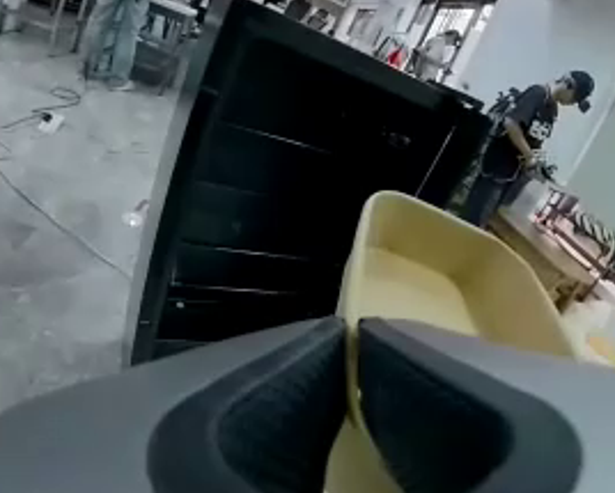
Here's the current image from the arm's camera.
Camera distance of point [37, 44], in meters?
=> 2.39
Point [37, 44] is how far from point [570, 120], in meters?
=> 5.17
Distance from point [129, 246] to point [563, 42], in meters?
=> 4.24
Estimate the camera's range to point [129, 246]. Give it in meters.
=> 1.40
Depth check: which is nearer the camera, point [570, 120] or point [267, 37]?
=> point [267, 37]
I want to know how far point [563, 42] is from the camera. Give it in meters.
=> 2.66
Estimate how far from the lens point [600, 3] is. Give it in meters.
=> 2.20
